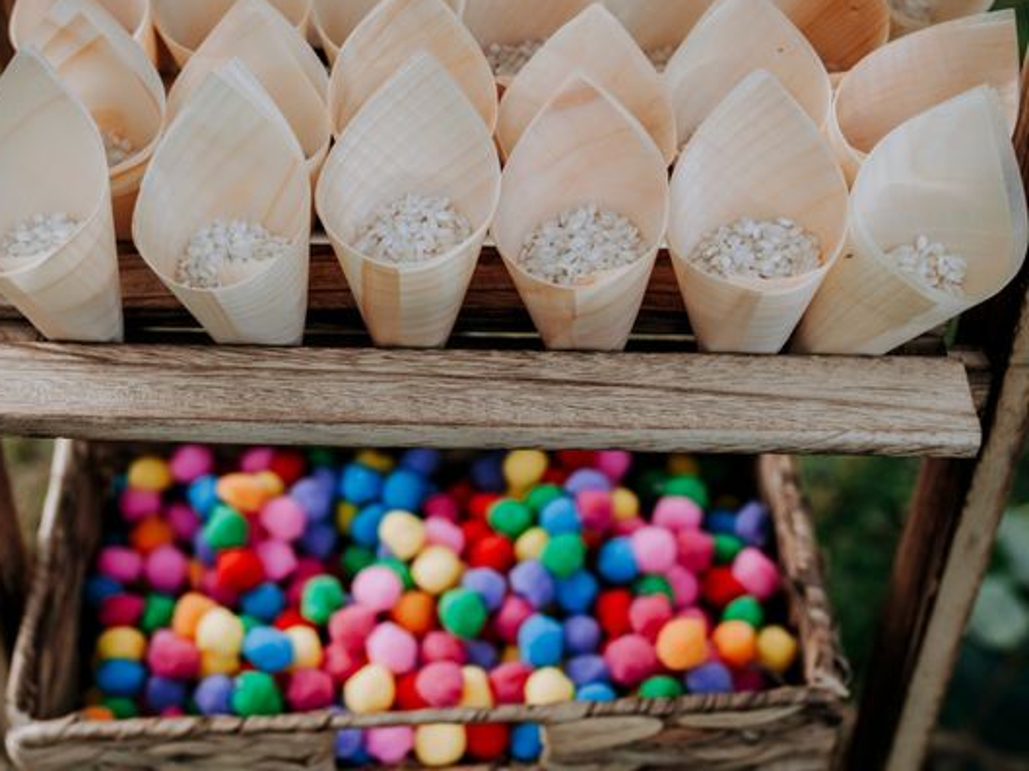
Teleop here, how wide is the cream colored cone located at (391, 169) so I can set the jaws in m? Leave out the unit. 0.068
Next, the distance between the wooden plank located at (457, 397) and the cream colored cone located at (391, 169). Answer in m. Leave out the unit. 0.092
